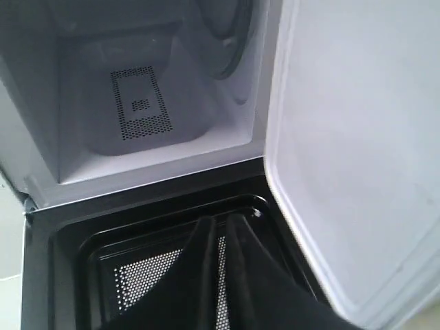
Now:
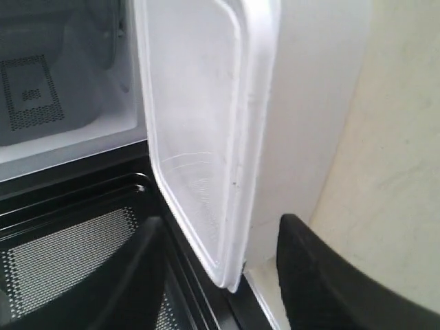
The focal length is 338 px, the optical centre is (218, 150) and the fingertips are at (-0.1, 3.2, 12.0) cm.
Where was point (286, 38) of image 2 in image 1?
out of view
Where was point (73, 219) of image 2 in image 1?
[184, 241]
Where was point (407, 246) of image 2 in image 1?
out of view
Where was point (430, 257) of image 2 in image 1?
out of view
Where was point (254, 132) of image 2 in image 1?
out of view
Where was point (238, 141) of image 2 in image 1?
out of view
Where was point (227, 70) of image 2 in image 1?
out of view
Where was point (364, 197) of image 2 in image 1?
out of view
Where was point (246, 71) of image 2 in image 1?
out of view
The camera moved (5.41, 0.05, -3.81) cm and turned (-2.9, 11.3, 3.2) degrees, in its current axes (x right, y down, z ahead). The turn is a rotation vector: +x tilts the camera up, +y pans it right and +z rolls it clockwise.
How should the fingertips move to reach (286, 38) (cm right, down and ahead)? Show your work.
In image 1: out of view, so can't triangulate
Depth by eye ≈ 12.1 cm
Right of the camera = (x - centre x) × depth / focal length = (286 - 218) × 12.1 / 338 = 2.4 cm
Down from the camera = (y - centre y) × depth / focal length = (38 - 150) × 12.1 / 338 = -4.0 cm
Offset = (right, down, depth) - fingertips = (2.4, -4.0, 12.1) - (-0.1, 3.2, 12.0) = (2.5, -7.2, 0.1) cm
Between the fingers? no
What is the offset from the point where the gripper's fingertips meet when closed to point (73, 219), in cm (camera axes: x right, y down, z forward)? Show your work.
In image 1: (184, 241)
Lens distortion: small
With the camera's turn undone = (184, 241) rotated by (2.9, -11.3, -3.2) degrees = (120, 230)
Shift in x = 120 - 73 = 47 px
Pixels from centre = 120 - 218 = -98 px
Depth = (focal length × move right - pixels from centre × move ahead) / shift = (338 × 5.41 - (-98) × (-3.81)) / 47 = (1828.58 - 373.38) / 47 = 1455.2 / 47 = 31.0 cm
Right of the camera = (x - centre x) × depth / focal length = (73 - 218) × 31.0 / 338 = -13.3 cm
Down from the camera = (y - centre y) × depth / focal length = (219 - 150) × 31.0 / 338 = 6.3 cm
Offset = (right, down, depth) - fingertips = (-13.3, 6.3, 31.0) - (-0.1, 3.2, 12.0) = (-13.2, 3.1, 19.0) cm
Between the fingers? no
